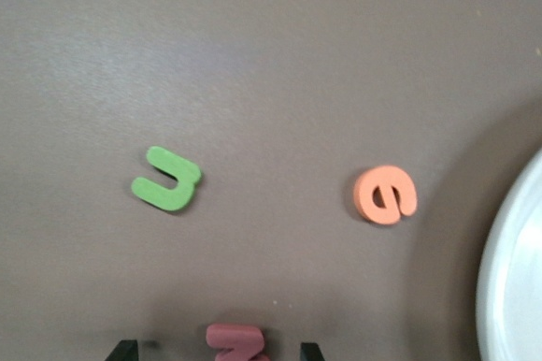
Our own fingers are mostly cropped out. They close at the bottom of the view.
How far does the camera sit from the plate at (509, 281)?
about 0.161 m
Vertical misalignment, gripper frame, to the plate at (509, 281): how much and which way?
0.035 m up
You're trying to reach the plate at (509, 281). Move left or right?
right
